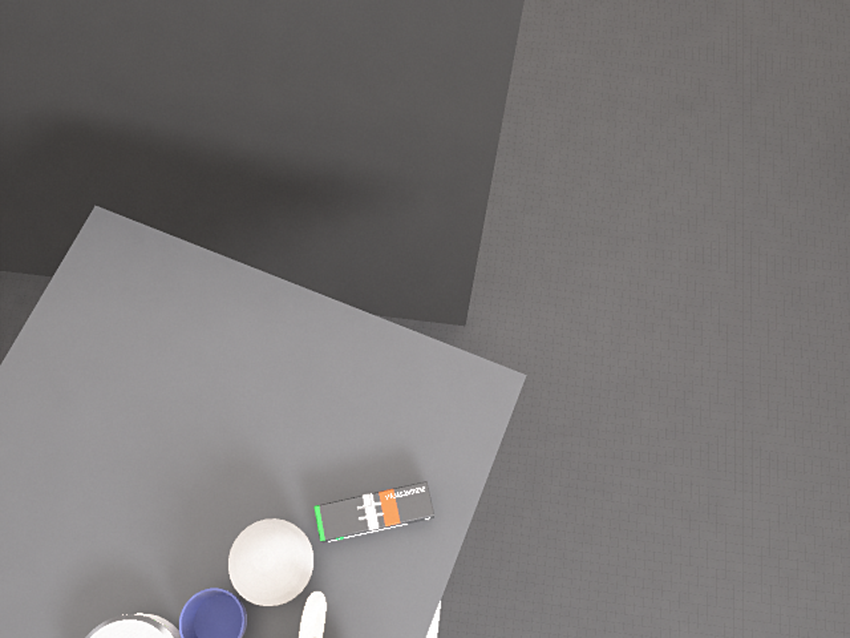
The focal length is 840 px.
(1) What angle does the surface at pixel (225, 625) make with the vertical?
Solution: 90°
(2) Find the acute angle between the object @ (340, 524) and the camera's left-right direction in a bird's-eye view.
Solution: 12°
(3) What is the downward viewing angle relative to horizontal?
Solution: 71°
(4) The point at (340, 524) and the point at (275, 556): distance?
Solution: 7 cm
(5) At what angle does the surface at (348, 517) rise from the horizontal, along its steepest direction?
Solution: 0°
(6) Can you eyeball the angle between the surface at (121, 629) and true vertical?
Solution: 90°
